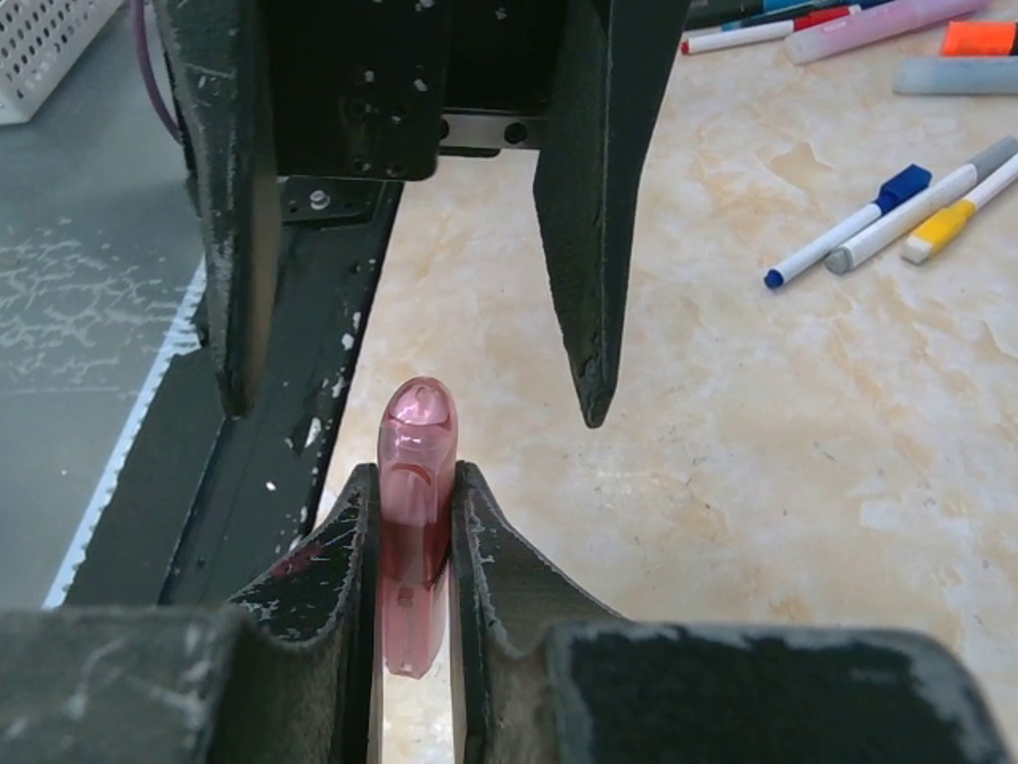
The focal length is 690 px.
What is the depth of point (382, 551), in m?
0.095
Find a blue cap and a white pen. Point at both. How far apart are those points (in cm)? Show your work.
Blue cap: at (910, 182), depth ≈ 34.9 cm
White pen: at (953, 187), depth ≈ 34.4 cm
Offset across the image ≈ 1.9 cm
Depth offset = 34.9 - 34.4 = 0.5 cm
Distance = √(offset across the image² + depth offset²) = √(1.9² + 0.5²) = 2.0 cm
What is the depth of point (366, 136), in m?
0.163
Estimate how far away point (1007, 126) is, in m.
0.372
